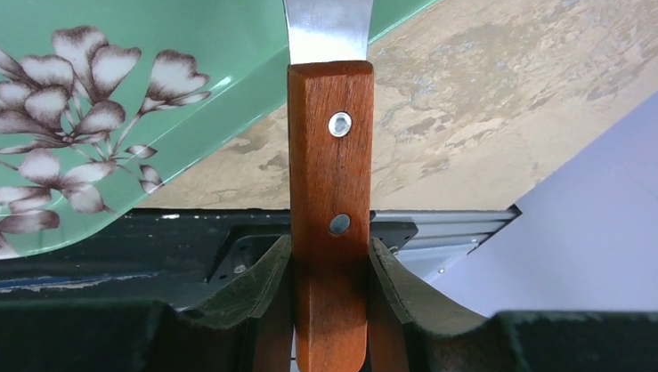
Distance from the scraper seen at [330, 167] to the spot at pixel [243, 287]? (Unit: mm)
36 mm
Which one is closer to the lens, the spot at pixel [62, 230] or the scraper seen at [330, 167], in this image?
the scraper seen at [330, 167]
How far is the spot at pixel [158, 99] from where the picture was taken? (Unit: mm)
164 mm
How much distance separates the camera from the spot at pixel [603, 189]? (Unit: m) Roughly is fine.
0.42 m
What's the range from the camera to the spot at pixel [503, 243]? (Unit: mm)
520 mm
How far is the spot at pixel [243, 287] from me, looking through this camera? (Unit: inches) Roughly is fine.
4 in
